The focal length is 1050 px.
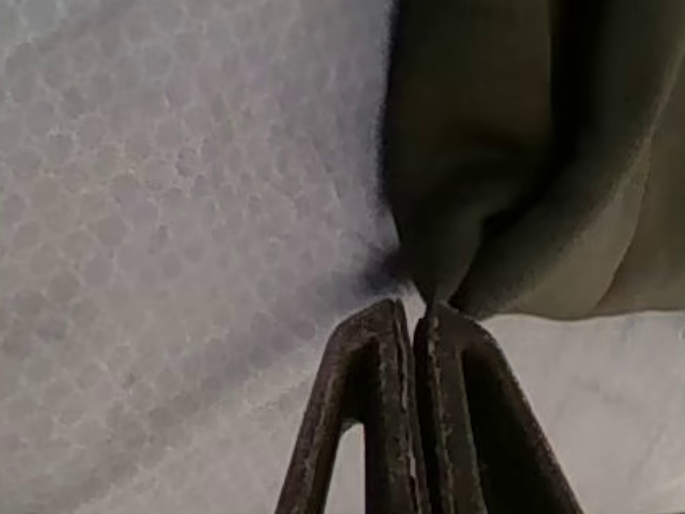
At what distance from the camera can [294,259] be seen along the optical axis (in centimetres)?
25.6

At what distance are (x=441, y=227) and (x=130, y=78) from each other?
9.1 cm

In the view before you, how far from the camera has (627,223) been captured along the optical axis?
30.2 cm

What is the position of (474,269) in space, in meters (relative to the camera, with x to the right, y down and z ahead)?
(0.032, 0.004, 0.258)

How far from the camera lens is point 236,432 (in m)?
0.26

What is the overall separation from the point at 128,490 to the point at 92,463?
0.02 m

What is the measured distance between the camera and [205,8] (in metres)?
0.21

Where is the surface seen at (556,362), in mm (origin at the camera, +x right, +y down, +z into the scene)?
(86, 43, 421)

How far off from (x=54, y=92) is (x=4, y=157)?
0.01m

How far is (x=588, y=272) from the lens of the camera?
0.30 meters

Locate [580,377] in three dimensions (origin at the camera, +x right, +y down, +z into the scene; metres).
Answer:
(0.102, 0.053, 0.450)

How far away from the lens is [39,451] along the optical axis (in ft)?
0.70

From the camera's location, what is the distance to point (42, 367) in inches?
8.11

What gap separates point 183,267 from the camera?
0.23 meters

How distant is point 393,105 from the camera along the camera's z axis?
264mm
